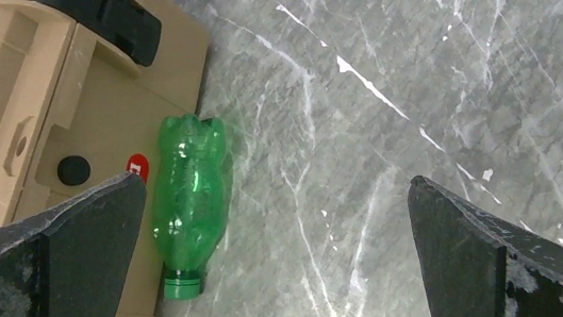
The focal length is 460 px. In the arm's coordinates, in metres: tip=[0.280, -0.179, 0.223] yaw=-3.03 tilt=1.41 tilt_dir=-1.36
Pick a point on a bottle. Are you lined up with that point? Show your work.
Bottle: at (189, 216)
Spot straight below the gripper: (440, 285)
Error right in the picture ≈ -0.191 m
Error up in the picture ≈ 0.065 m
Picture right, in the arm's axes = (cos(yaw), sin(yaw)) = (cos(-3.03), sin(-3.03)) = (-0.994, -0.111)
Picture up, in the arm's axes = (-sin(yaw), cos(yaw)) = (0.111, -0.994)
Move = error right * picture right + error up * picture up = -0.191 * (-0.994, -0.111) + 0.065 * (0.111, -0.994) = (0.197, -0.043) m
Goal = tip + move = (0.280, -0.179) + (0.197, -0.043) = (0.477, -0.222) m
Distance to move = sqrt(0.197^2 + (-0.043)^2) = 0.202 m
Lined up (within 0.02 m)? 0.202 >= 0.02, so no
